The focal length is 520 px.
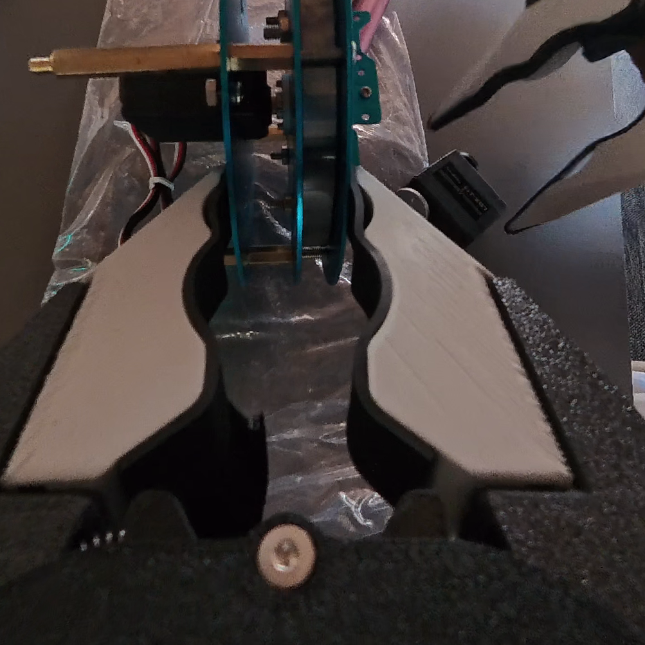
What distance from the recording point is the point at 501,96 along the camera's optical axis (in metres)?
0.323

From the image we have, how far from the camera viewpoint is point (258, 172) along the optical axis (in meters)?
0.198

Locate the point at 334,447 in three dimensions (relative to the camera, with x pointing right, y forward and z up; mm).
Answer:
(3, 194, -40)

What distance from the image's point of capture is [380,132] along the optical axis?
262 millimetres

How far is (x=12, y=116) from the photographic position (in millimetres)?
185

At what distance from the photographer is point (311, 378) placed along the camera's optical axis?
0.656 feet

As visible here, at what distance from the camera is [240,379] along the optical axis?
189 millimetres

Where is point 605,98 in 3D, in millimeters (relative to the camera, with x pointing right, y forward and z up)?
(211, 374, 171)

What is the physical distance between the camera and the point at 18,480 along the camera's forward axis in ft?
0.214

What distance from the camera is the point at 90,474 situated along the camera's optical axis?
0.218 feet

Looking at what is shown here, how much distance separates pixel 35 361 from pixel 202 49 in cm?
7.6

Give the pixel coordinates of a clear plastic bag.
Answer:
(278,339)

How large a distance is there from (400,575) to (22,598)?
0.117 ft
